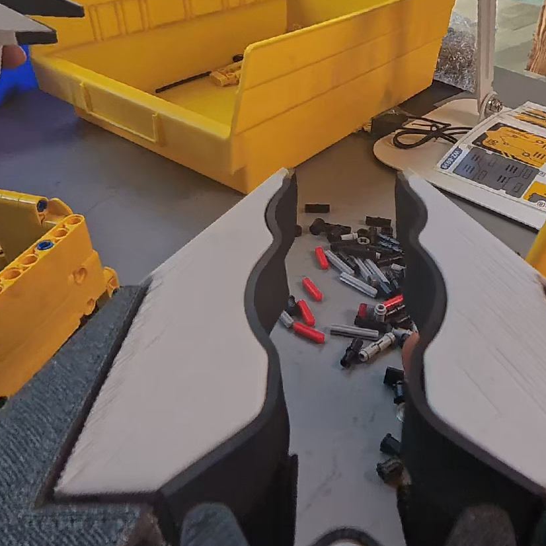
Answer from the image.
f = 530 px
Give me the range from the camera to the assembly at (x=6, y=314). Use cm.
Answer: 18.7cm.
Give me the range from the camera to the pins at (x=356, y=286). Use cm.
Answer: 28.1cm.
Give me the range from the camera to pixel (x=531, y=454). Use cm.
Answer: 6.4cm.
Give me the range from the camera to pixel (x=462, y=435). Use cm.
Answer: 6.8cm.
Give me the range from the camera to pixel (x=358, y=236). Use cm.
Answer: 31.0cm.
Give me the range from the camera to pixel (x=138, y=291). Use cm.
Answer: 9.8cm.
